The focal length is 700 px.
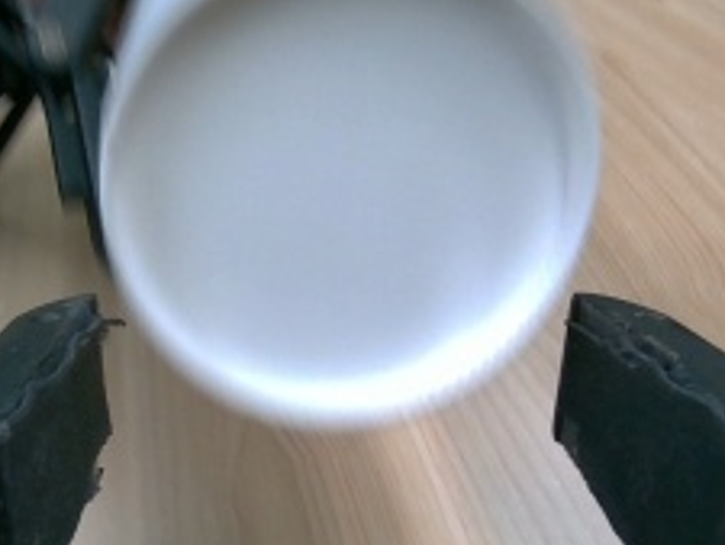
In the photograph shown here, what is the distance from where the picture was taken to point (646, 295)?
0.270 m

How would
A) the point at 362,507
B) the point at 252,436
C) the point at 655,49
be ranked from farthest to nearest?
the point at 655,49
the point at 252,436
the point at 362,507

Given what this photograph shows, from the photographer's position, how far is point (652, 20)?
407 millimetres

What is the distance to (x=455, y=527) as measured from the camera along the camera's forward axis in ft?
0.703

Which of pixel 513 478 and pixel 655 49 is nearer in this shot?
pixel 513 478

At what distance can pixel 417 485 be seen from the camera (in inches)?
8.86

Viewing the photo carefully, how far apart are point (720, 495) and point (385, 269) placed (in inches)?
2.17

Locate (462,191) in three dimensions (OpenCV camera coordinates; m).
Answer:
(0.014, -0.012, 0.107)

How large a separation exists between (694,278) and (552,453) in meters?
0.093

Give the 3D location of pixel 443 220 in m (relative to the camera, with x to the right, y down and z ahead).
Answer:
(0.012, -0.008, 0.108)

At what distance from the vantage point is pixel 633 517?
8.5cm

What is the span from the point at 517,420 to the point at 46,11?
184 mm

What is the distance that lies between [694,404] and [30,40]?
0.425 feet

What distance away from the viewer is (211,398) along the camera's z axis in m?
0.258

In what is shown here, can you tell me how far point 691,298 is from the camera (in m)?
0.267

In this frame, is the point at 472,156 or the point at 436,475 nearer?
the point at 472,156

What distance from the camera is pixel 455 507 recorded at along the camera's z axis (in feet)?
0.717

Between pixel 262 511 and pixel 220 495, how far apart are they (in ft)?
0.054

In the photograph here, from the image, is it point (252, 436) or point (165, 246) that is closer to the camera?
point (165, 246)

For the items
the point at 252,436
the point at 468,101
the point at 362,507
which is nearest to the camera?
the point at 468,101

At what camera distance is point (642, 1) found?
424 mm

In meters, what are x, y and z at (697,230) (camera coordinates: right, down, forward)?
(0.129, -0.016, 0.291)
